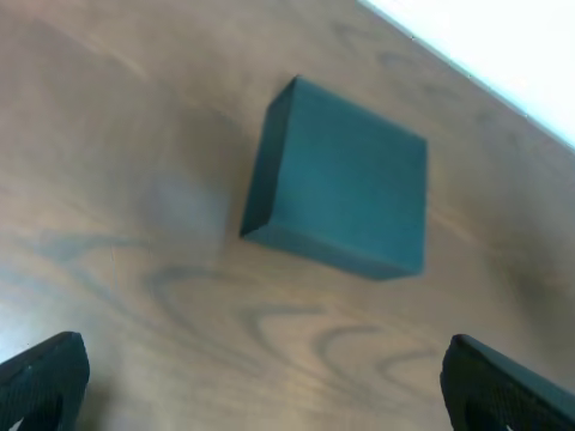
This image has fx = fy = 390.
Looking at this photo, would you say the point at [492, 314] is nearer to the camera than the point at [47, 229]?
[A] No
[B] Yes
[A] No
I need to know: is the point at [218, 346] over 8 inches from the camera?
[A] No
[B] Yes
[B] Yes
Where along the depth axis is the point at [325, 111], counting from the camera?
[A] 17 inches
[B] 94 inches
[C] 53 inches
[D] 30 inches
[A] 17 inches
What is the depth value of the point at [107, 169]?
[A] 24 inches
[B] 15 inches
[B] 15 inches
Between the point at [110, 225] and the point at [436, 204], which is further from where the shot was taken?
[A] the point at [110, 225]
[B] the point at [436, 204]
[B] the point at [436, 204]
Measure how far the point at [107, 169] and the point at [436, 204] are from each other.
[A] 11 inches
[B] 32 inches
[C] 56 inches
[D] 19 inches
[D] 19 inches
